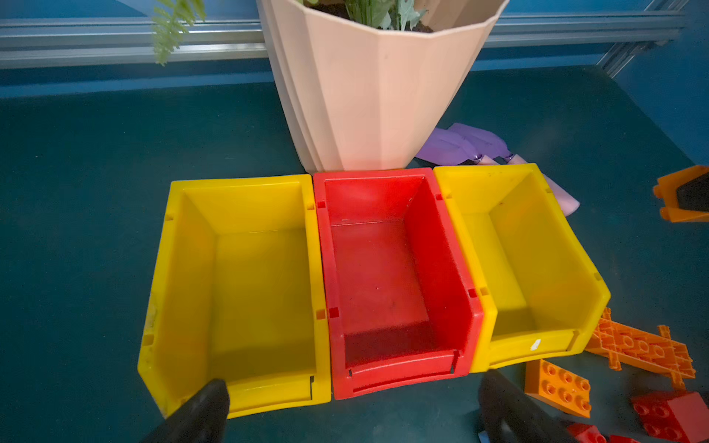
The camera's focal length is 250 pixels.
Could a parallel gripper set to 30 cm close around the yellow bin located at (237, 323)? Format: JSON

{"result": true}

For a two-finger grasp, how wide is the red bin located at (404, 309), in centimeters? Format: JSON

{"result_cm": 11.8}

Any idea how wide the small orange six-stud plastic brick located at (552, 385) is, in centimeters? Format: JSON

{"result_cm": 3.4}

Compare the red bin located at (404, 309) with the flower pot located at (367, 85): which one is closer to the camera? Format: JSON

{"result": "flower pot"}

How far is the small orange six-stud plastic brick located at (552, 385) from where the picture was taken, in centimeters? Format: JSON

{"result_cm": 23.1}

